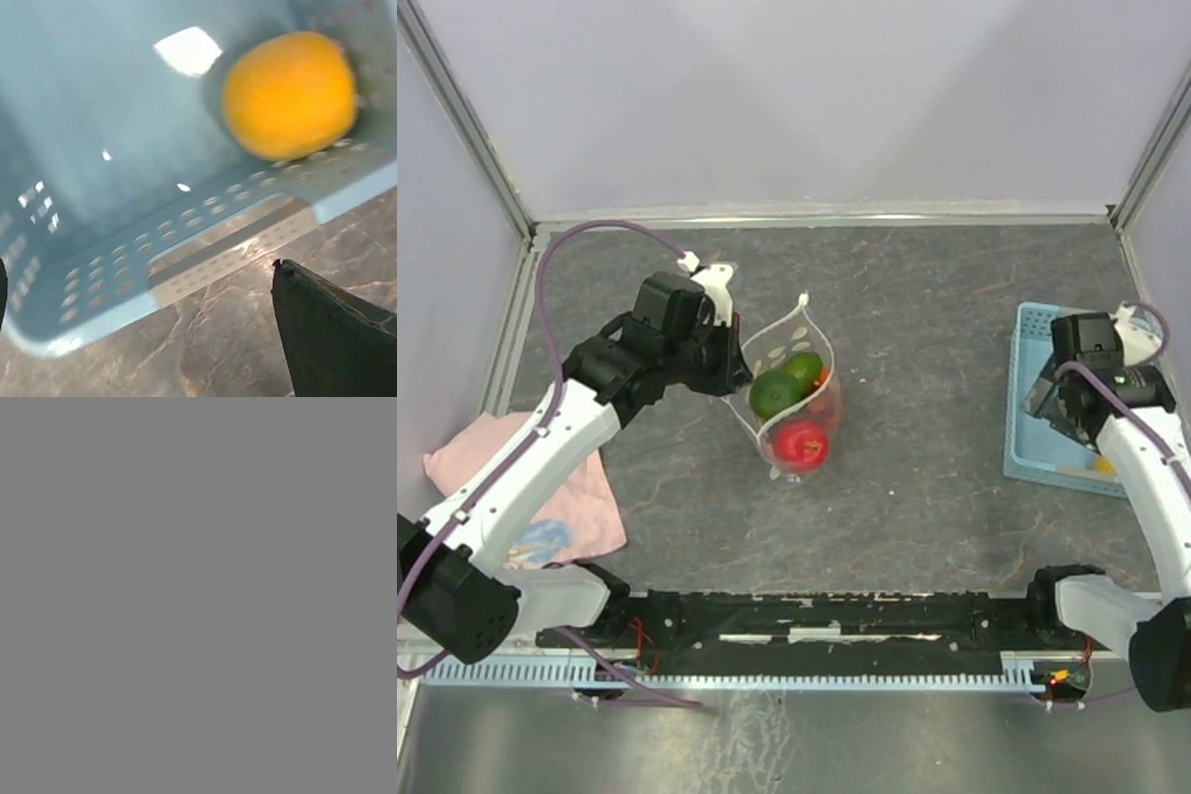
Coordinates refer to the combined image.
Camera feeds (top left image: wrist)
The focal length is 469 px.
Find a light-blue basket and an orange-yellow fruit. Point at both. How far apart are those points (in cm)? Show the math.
Light-blue basket: at (1, 104), depth ≈ 26.0 cm
Orange-yellow fruit: at (289, 96), depth ≈ 21.5 cm
Gap in the image plane ≈ 14.7 cm
Depth gap = 26.0 - 21.5 = 4.5 cm
Total distance = sqrt(gap in the image plane^2 + depth gap^2) = sqrt(14.7^2 + 4.5^2) = 15.4 cm
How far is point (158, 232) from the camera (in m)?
0.259
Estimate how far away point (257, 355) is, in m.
0.315
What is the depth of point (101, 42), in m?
0.256
